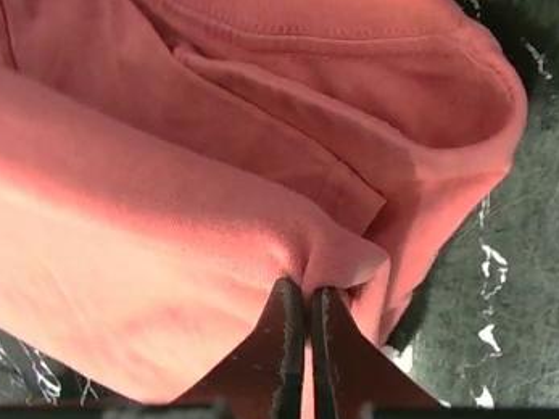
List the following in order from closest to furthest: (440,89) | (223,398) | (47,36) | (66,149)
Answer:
1. (223,398)
2. (440,89)
3. (66,149)
4. (47,36)

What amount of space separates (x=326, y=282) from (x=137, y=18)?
0.12m

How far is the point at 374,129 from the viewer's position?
178mm

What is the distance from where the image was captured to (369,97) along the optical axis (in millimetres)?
185

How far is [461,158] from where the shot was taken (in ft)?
0.55

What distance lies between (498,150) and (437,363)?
10.8 centimetres

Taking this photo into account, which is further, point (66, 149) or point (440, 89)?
point (66, 149)

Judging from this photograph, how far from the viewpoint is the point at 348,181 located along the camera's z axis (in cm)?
18.7

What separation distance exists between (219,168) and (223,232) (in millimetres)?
31

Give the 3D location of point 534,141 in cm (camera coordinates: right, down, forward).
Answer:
(7.3, -2.0, 17.8)

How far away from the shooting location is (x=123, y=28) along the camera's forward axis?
0.712ft

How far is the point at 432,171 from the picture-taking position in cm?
17.4

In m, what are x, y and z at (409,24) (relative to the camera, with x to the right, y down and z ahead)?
(0.036, -0.051, 0.174)

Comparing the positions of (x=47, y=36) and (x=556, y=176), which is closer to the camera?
(x=556, y=176)

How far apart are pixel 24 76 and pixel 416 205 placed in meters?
0.15

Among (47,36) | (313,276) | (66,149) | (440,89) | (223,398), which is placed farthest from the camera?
(47,36)

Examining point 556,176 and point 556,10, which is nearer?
point 556,10

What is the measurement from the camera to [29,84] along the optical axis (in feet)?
0.72

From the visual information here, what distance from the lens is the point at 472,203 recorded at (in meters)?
0.18

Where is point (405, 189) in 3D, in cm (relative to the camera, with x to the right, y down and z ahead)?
(3.6, -0.6, 18.1)

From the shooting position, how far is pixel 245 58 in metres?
0.20

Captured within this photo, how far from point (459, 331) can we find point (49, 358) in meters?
0.31
